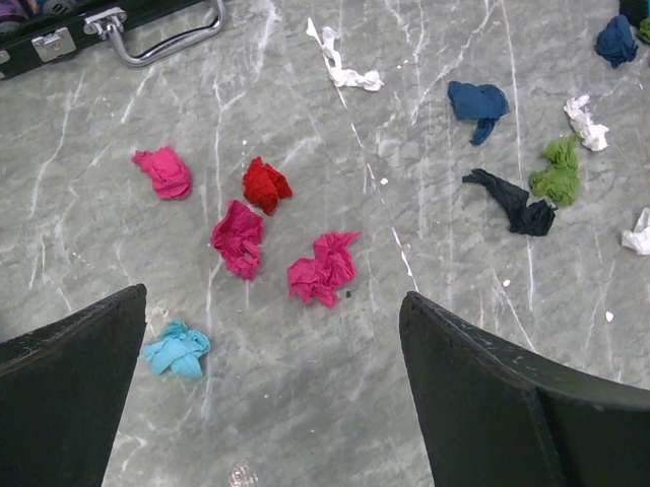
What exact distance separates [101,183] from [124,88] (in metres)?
0.09

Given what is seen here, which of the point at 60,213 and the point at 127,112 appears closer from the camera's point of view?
the point at 60,213

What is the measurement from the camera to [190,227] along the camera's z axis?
34.6cm

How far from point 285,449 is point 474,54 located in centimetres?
41.4

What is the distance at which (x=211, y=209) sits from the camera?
0.35 metres

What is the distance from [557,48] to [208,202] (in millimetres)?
408

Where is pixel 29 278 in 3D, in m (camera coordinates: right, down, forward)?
(-0.220, 0.026, 0.308)

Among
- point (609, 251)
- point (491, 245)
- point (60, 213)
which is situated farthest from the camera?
point (609, 251)

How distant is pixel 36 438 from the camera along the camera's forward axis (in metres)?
0.08

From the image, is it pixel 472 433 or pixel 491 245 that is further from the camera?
pixel 491 245

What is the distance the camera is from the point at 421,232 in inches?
15.61

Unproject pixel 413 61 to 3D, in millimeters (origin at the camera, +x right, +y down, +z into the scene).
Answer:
(86, -179, 438)

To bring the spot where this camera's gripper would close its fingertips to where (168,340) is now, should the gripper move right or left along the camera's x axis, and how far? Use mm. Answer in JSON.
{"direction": "left", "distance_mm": 93}

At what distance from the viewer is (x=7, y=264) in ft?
1.00

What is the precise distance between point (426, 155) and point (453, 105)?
6.2cm

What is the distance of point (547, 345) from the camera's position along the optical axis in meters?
0.40

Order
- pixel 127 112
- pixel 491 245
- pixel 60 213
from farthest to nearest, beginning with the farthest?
pixel 491 245
pixel 127 112
pixel 60 213

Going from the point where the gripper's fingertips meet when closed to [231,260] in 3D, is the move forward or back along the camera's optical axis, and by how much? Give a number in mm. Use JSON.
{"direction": "forward", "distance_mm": 184}

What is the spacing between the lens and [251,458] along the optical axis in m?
0.32

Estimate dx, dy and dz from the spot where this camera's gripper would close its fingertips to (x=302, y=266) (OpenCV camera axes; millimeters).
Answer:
(0, -1, 192)

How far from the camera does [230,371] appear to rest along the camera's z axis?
1.080 ft

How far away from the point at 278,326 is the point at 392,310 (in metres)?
0.10

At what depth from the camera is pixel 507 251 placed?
414 millimetres

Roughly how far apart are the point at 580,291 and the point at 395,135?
22.4 centimetres

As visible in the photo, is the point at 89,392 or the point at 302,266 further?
the point at 302,266

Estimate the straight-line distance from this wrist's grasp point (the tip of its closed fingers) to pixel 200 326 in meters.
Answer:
0.20

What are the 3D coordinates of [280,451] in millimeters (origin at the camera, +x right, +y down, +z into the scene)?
(-33, 157, 325)
